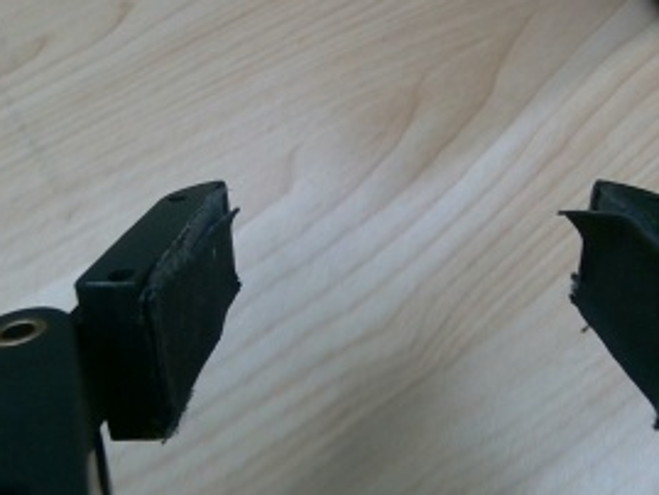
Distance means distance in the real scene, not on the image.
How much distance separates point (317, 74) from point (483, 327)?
0.106m

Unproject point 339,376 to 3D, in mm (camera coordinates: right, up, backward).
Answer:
(3, -35, -146)

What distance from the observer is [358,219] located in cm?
16.6

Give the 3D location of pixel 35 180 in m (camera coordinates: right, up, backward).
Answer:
(-0.094, 0.022, -0.177)

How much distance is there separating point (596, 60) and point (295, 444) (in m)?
0.170

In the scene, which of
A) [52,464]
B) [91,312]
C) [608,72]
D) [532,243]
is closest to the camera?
[52,464]

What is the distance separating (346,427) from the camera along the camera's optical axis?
5.54 inches

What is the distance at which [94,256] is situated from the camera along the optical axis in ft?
0.542

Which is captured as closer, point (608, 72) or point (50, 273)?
point (50, 273)

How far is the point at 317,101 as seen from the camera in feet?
0.610

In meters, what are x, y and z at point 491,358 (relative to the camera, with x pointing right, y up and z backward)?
(0.045, -0.031, -0.146)

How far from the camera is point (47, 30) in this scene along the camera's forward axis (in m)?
0.205

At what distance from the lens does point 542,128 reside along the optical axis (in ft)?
0.580

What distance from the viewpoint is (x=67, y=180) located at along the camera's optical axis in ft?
0.580

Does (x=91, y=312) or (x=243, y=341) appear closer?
(x=91, y=312)

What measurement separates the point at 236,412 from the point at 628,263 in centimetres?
10.3

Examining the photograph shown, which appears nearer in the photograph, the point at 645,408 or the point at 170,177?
the point at 645,408

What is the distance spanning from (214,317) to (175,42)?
14.0cm

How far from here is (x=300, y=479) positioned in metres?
0.136

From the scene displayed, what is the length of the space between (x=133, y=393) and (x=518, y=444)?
3.97 inches

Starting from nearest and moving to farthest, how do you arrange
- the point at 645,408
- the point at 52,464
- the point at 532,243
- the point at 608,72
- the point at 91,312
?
the point at 52,464 → the point at 91,312 → the point at 645,408 → the point at 532,243 → the point at 608,72

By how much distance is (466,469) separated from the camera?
0.442 ft

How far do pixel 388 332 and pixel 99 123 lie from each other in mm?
121
